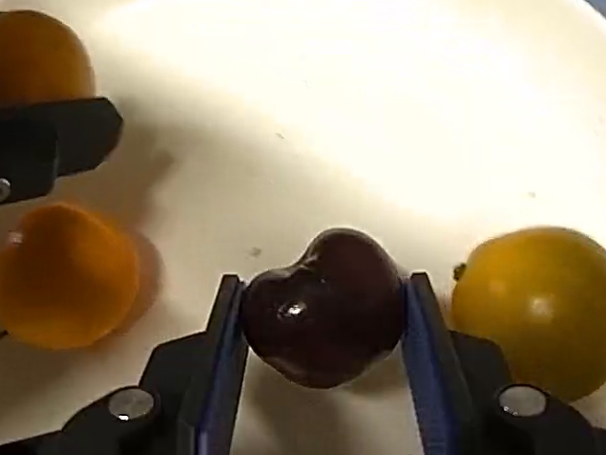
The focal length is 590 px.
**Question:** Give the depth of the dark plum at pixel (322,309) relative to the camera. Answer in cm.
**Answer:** 10.4 centimetres

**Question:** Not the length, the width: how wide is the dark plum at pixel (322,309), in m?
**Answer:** 0.032 metres

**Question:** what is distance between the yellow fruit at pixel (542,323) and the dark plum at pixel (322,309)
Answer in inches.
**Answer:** 1.7 inches

